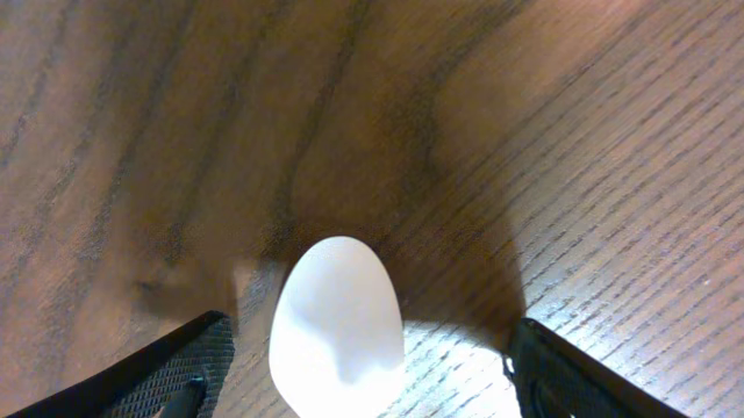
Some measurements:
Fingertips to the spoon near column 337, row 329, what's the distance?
About 9 millimetres.
